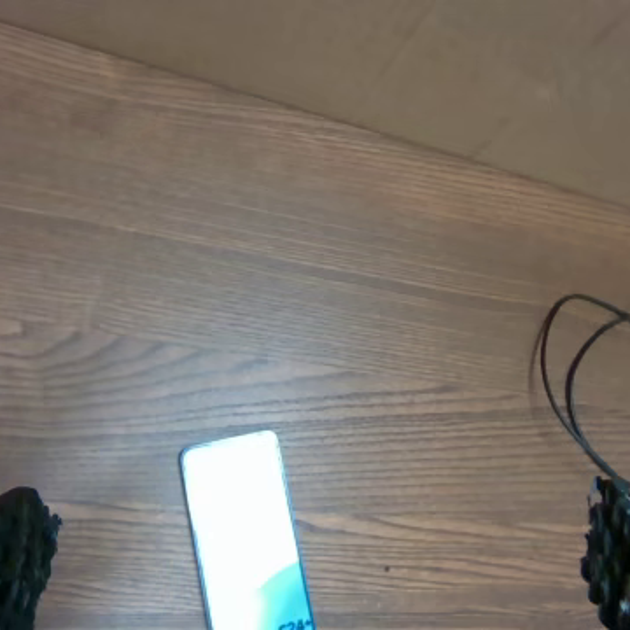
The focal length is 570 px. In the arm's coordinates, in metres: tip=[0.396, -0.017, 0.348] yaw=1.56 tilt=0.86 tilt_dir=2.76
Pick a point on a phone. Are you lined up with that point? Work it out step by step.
Phone: pixel (237, 489)
Where the gripper would land if it went straight down: (131, 507)
Gap right in the picture ~ 0.075 m
Gap up in the picture ~ 0.015 m
Picture right, in the arm's axes = (cos(yaw), sin(yaw)) = (cos(1.56), sin(1.56)) = (0.011, 1.000)
Picture up, in the arm's axes = (-sin(yaw), cos(yaw)) = (-1.000, 0.011)
Move = gap right * picture right + gap up * picture up = 0.075 * (0.011, 1.000) + 0.015 * (-1.000, 0.011) = (-0.014, 0.075) m
Goal = tip + move = (0.396, -0.017) + (-0.014, 0.075) = (0.382, 0.058) m
Length of the move = sqrt((-0.014)**2 + 0.075**2) = 0.076 m
Lined up (within 0.02 m)? 0.076 >= 0.02, so no
